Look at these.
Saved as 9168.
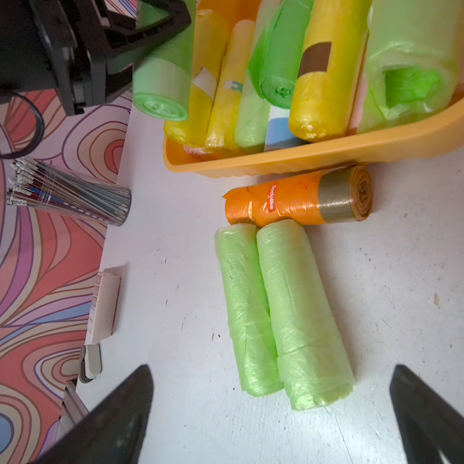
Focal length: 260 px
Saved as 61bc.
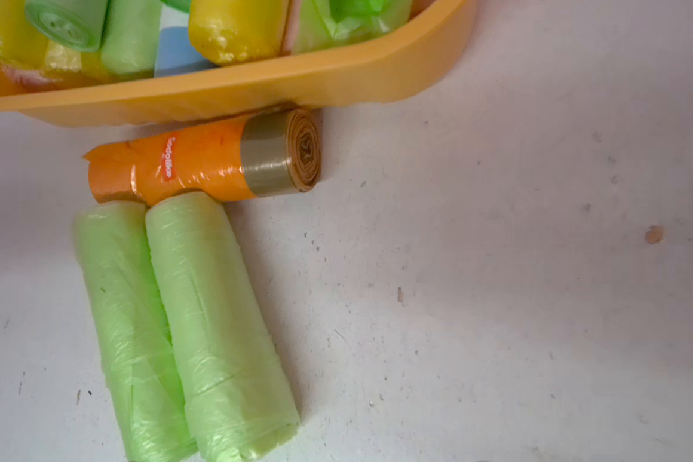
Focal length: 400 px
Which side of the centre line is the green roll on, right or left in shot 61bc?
left
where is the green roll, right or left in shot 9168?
right
